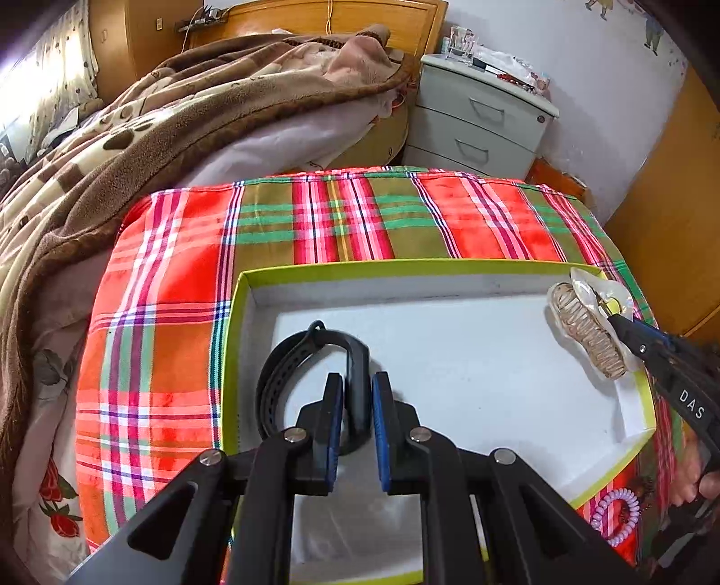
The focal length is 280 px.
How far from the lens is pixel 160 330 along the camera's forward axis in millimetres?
138

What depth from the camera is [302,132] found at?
0.364 metres

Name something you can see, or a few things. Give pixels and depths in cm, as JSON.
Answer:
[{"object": "black strap", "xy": [288, 374], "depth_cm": 13.4}, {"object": "yellow-green box", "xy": [234, 314], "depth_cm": 12.1}]

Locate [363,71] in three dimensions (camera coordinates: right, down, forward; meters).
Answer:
(0.018, -0.559, 0.471)

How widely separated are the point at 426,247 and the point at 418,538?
18.1cm

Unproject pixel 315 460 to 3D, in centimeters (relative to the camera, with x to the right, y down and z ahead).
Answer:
(-1.1, 4.1, 6.7)

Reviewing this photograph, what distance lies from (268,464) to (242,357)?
2.79 inches

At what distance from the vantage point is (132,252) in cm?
16.9

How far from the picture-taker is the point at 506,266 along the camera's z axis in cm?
15.6

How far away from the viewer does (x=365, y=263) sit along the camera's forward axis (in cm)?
14.0

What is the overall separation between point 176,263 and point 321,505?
171mm

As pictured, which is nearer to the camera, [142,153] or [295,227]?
[295,227]

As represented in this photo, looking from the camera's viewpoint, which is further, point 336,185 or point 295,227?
point 336,185

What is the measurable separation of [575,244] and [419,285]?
222 mm

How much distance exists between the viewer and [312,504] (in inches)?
4.14

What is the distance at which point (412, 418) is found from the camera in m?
0.085

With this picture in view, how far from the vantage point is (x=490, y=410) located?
13.5 centimetres

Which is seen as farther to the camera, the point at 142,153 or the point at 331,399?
the point at 142,153
